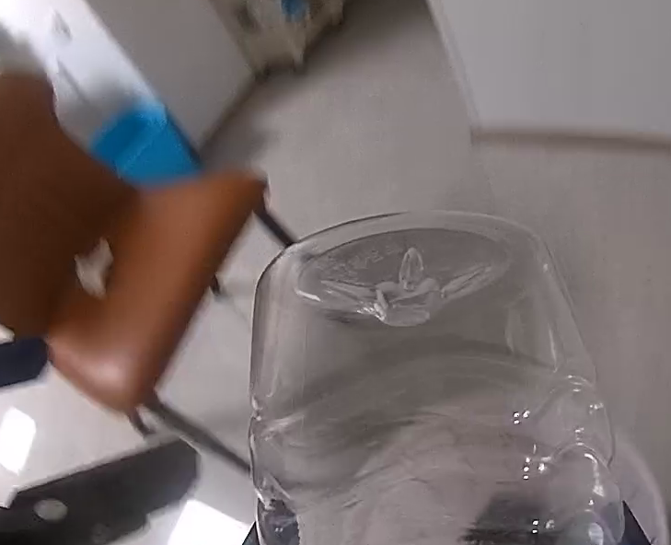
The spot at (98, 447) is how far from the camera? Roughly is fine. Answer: 1.42 meters
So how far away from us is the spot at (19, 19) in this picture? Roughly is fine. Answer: 1.69 meters
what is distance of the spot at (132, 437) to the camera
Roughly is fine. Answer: 1.38 meters
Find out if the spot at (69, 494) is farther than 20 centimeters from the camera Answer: Nope
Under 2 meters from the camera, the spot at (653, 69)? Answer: Yep
